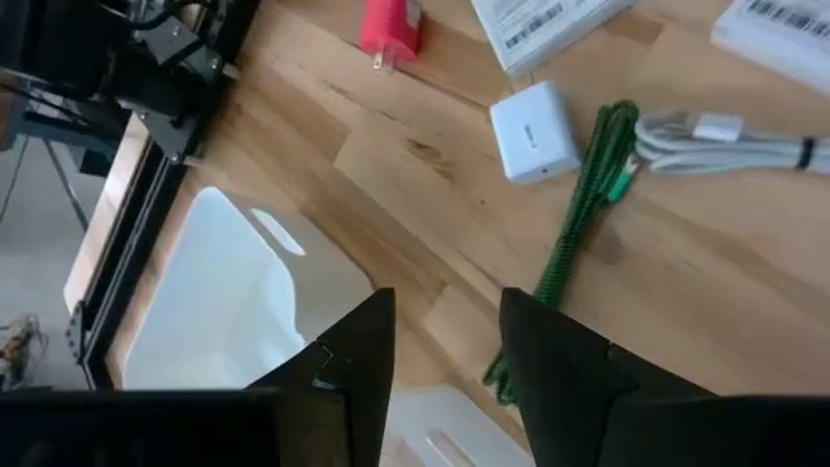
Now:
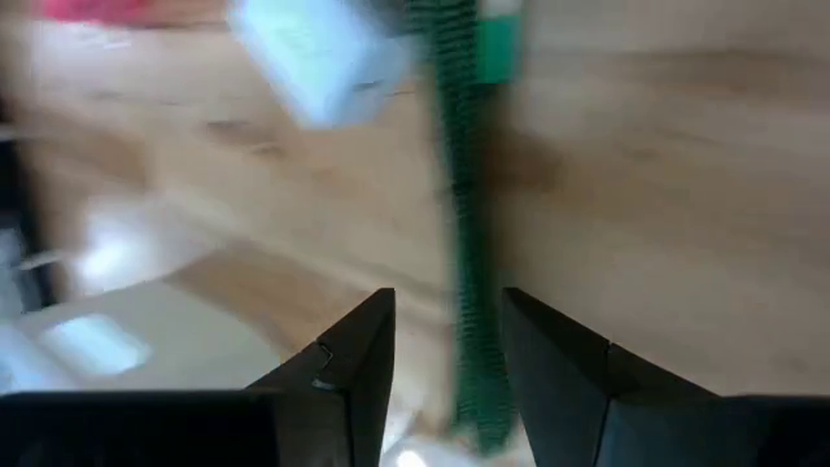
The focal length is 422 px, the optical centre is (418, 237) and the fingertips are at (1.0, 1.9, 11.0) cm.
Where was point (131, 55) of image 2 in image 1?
[384, 81]
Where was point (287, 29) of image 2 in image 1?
[522, 125]
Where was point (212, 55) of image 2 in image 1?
[442, 107]
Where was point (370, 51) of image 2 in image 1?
[563, 158]
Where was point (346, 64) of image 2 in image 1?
[545, 155]
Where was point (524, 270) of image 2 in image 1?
[574, 301]
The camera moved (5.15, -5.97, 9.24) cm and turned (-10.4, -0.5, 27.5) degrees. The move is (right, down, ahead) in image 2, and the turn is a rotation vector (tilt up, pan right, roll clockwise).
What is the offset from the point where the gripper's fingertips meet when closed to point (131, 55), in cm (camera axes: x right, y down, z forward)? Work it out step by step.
Match in image 1: (384, 81)
Lens distortion: small
Without the rotation = (384, 81) rotated by (10.4, 0.5, -27.5) degrees = (292, 27)
Disparity in x = 292 - 131 = 161 px
Pixels from centre = 292 - 418 = -126 px
Depth = (focal length × move right - pixels from centre × move ahead) / disparity = (422 × 5.15 - (-126) × 9.24) / 161 = (2173.3 - (-1164.24)) / 161 = 3337.54 / 161 = 20.7 cm
Right of the camera ≈ -14.3 cm
Down from the camera ≈ -9.1 cm
From the fingertips = (right, down, depth) - fingertips = (-14.3, -9.1, 20.7) - (1.0, 1.9, 11.0) = (-15.3, -11.0, 9.7) cm
If I closed now, would that point be between the fingertips? no
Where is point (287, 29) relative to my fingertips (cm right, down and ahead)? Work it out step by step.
Match in image 1: (522, 125)
Lens distortion: small
Without the rotation = (522, 125) rotated by (10.4, 0.5, -27.5) degrees = (446, 0)
Disparity in x = 446 - 287 = 159 px
Pixels from centre = 446 - 418 = 28 px
Depth = (focal length × move right - pixels from centre × move ahead) / disparity = (422 × 5.15 - 28 × 9.24) / 159 = (2173.3 - 258.72) / 159 = 1914.58 / 159 = 12.0 cm
Right of the camera = (x - centre x) × depth / focal length = (287 - 418) × 12.0 / 422 = -3.7 cm
Down from the camera = (y - centre y) × depth / focal length = (29 - 237) × 12.0 / 422 = -5.9 cm
From the fingertips = (right, down, depth) - fingertips = (-3.7, -5.9, 12.0) - (1.0, 1.9, 11.0) = (-4.7, -7.8, 1.0) cm
If I closed now, would that point be between the fingertips? no
